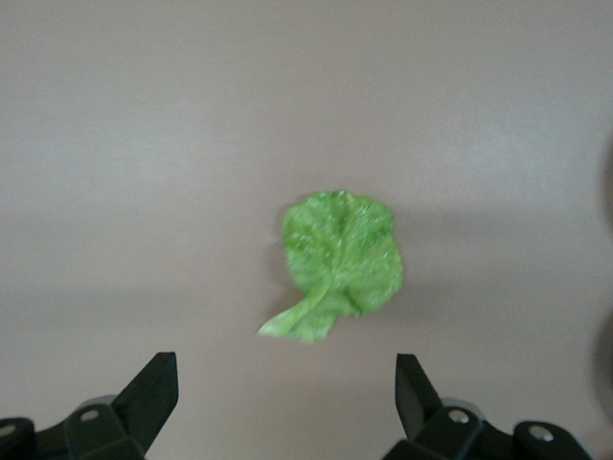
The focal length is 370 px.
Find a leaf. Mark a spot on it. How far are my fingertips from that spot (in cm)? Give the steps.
Where the fingertips would meet: at (286, 374), depth: about 16.4 cm
Leaf: at (339, 264), depth: about 35.4 cm
Forward = object depth - fingertip depth = 35.4 - 16.4 = 19.0 cm
Right of the fingertips: about 3.9 cm
Down from the fingertips: about -3.4 cm
Distance = sqrt(forward^2 + right^2 + down^2) = sqrt(19.0^2 + 3.9^2 + (-3.4)^2) = 19.7 cm
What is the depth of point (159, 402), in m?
0.134
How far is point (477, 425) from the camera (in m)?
0.101
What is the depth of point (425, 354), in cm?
38.8
